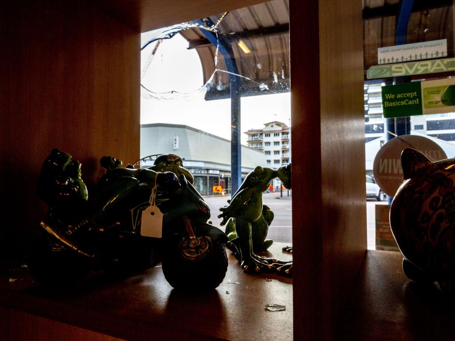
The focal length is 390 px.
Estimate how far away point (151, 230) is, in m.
0.52
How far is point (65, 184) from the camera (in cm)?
52.4
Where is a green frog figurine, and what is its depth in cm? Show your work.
Pixel: (253, 220)
Opposite edges: (251, 271), (256, 167)
Apparent size = √((256 - 251)² + (271 - 167)²) = 104 px
Real size ≈ 16.0 cm
Distance = focal length · real size / apparent size = 390 · 16.0 / 104 = 60.0 cm
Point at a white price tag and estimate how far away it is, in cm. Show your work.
Pixel: (151, 222)
Opposite edges: (151, 236), (152, 205)
Apparent size = √((152 - 151)² + (236 - 205)²) = 31 px
Real size ≈ 4.2 cm
Distance = focal length · real size / apparent size = 390 · 4.2 / 31 = 52.8 cm
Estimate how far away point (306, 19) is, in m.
0.36
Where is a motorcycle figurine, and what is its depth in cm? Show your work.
Pixel: (127, 224)
Opposite edges: (48, 213), (226, 239)
Apparent size = √((226 - 48)² + (239 - 213)²) = 180 px
Real size ≈ 24.5 cm
Distance = focal length · real size / apparent size = 390 · 24.5 / 180 = 53.1 cm
